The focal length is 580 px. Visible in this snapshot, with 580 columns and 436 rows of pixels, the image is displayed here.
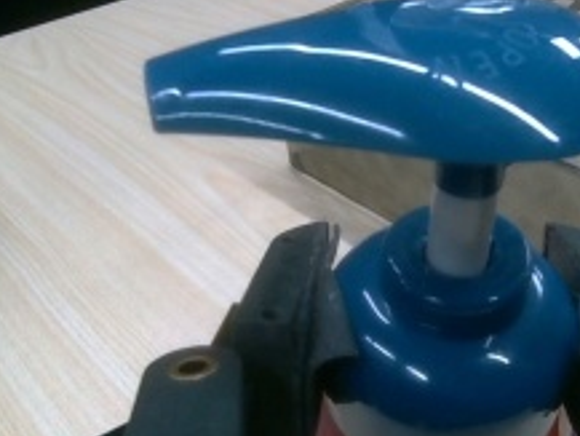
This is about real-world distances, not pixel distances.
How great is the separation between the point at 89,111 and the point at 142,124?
0.044 m

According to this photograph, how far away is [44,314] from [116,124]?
0.507 feet

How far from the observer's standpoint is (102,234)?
30.9 centimetres

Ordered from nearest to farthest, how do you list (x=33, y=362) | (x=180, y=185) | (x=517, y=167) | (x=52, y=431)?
(x=517, y=167) → (x=52, y=431) → (x=33, y=362) → (x=180, y=185)

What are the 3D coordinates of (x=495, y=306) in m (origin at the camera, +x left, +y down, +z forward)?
(-0.024, 0.010, 0.065)

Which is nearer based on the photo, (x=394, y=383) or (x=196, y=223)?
(x=394, y=383)

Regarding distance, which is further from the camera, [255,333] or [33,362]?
[33,362]

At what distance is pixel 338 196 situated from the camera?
312 millimetres

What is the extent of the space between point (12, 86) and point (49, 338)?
9.64 inches

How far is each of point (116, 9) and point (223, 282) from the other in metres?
0.357

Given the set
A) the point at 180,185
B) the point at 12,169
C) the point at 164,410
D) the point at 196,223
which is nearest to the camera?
the point at 164,410

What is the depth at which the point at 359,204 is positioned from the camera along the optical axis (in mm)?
303

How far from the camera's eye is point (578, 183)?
186 millimetres

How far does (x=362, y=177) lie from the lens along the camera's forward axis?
0.944 ft

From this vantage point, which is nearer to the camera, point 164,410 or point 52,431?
point 164,410

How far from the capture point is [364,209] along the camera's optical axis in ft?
0.985

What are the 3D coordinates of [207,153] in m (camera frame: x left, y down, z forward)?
(0.047, -0.038, 0.355)

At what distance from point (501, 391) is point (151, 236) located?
257 mm

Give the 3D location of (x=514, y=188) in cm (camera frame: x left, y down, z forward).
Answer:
(-8.5, -1.1, 21.1)

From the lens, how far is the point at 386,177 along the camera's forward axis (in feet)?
0.890

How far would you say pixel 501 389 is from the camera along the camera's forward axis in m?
0.065

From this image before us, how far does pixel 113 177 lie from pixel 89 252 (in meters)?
0.060

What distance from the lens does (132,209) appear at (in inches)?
12.66
